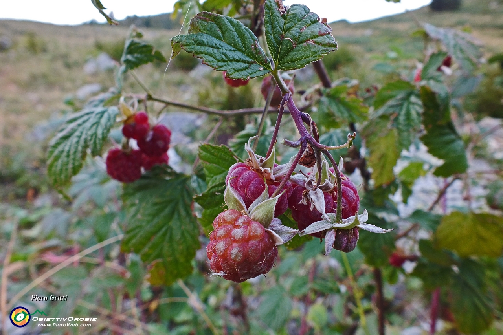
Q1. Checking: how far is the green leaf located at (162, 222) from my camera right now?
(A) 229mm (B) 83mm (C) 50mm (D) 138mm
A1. (D) 138mm

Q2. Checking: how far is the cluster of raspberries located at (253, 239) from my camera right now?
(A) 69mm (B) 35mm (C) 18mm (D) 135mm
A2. (A) 69mm

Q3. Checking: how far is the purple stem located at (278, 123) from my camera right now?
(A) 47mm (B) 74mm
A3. (B) 74mm

